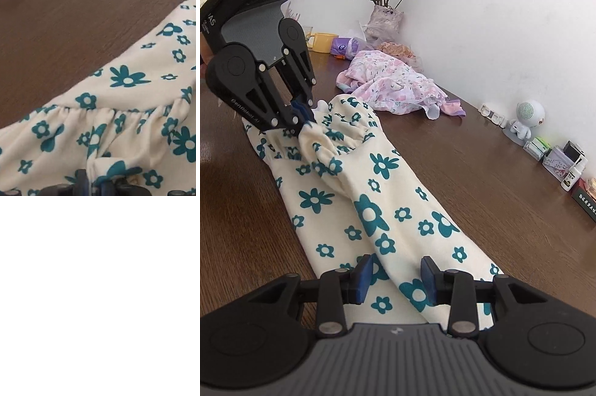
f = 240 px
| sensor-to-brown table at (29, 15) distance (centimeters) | 36.4 |
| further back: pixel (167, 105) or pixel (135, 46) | pixel (135, 46) |
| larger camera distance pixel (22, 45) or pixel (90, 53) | pixel (22, 45) |
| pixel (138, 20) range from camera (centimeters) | 29.0 |
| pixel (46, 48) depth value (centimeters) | 29.7 |
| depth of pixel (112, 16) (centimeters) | 30.8 |
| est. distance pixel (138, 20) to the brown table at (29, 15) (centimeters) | 18.2 |
